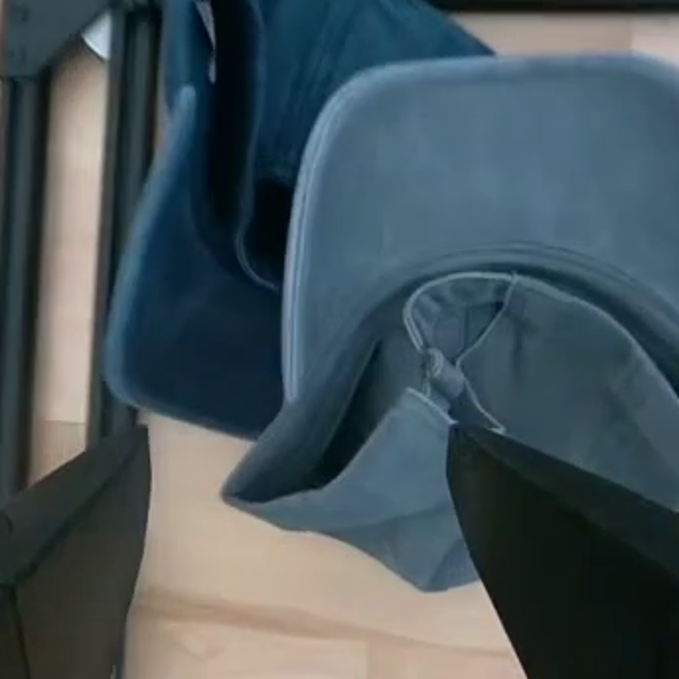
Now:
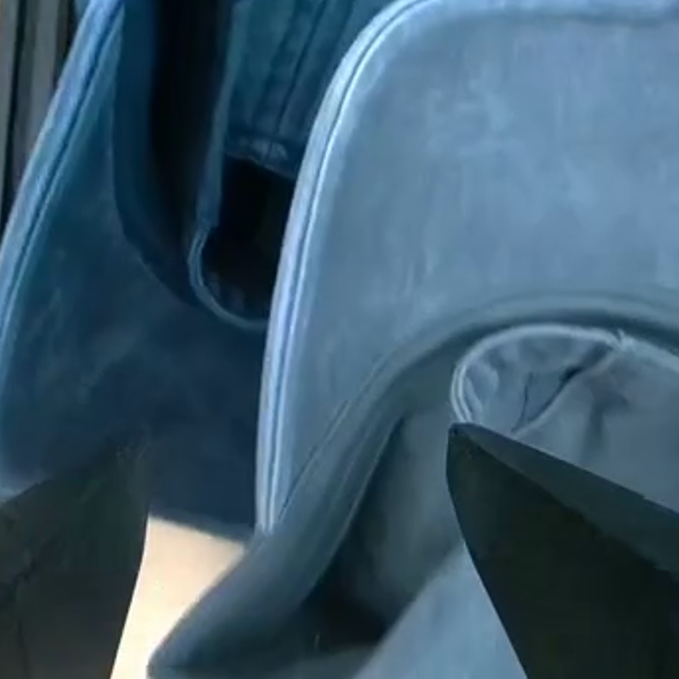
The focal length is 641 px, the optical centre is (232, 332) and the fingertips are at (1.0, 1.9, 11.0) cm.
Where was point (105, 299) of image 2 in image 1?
[188, 267]
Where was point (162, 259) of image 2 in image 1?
[220, 244]
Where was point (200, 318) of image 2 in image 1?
[242, 285]
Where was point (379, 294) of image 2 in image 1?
[354, 258]
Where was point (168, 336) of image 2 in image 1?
[223, 298]
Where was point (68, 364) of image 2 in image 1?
[165, 313]
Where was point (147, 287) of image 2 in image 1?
[209, 265]
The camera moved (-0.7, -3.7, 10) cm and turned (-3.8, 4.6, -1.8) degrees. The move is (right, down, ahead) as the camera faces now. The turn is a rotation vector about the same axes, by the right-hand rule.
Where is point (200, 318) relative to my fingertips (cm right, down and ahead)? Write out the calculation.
In image 1: (242, 285)
Lens distortion: small
Without the rotation = (242, 285) rotated by (3.8, -4.6, 1.8) degrees = (193, 241)
Parallax in y = 241 - 318 = -77 px
Pixels from centre = 241 - 332 = -91 px
Depth = (focal length * move down - pixels from centre * move ahead) / parallax = (641 * (-3.7) - (-91) * 10) / (-77) = (-2371.7 - (-910)) / (-77) = -1461.7 / (-77) = 19.0 cm
Right of the camera = (x - centre x) * depth / focal length = (200 - 232) * 19.0 / 641 = -0.9 cm
Down from the camera = (y - centre y) * depth / focal length = (318 - 332) * 19.0 / 641 = -0.4 cm
From the fingertips = (right, down, depth) - fingertips = (-0.9, -0.4, 19.0) - (1.0, 1.9, 11.0) = (-1.9, -2.3, 8.0) cm
Is that point where the fingertips would close? no
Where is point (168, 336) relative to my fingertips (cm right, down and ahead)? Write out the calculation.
In image 1: (223, 298)
Lens distortion: small
Without the rotation = (223, 298) rotated by (3.8, -4.6, 1.8) degrees = (173, 254)
Parallax in y = 254 - 336 = -82 px
Pixels from centre = 254 - 332 = -78 px
Depth = (focal length * move down - pixels from centre * move ahead) / parallax = (641 * (-3.7) - (-78) * 10) / (-82) = (-2371.7 - (-780)) / (-82) = -1591.7 / (-82) = 19.4 cm
Right of the camera = (x - centre x) * depth / focal length = (168 - 232) * 19.4 / 641 = -1.9 cm
Down from the camera = (y - centre y) * depth / focal length = (336 - 332) * 19.4 / 641 = 0.1 cm
From the fingertips = (right, down, depth) - fingertips = (-1.9, 0.1, 19.4) - (1.0, 1.9, 11.0) = (-2.9, -1.8, 8.4) cm
Is that point where the fingertips would close? no
